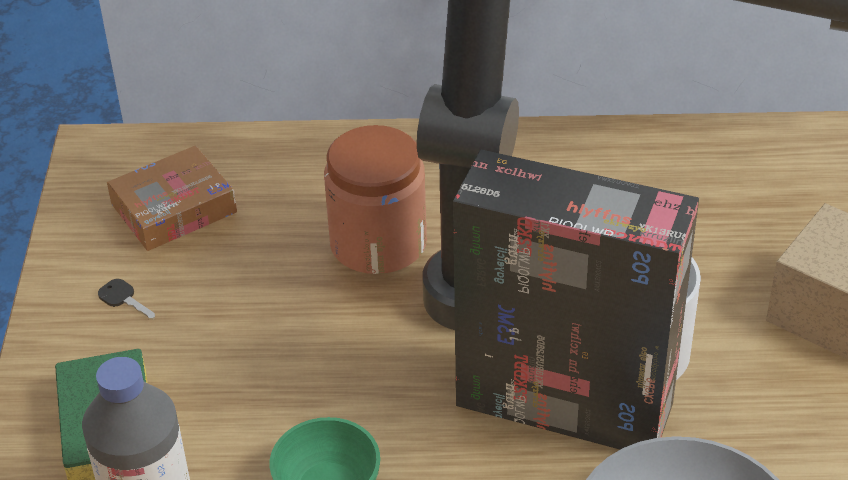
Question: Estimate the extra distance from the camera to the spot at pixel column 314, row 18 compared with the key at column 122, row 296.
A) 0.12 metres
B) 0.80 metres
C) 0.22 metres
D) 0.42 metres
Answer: D

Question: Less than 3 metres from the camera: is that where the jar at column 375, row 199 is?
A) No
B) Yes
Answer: B

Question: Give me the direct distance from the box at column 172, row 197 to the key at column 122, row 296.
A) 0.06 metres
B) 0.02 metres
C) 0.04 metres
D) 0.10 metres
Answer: D

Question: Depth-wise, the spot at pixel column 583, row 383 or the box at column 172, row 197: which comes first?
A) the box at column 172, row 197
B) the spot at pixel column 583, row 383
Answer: B

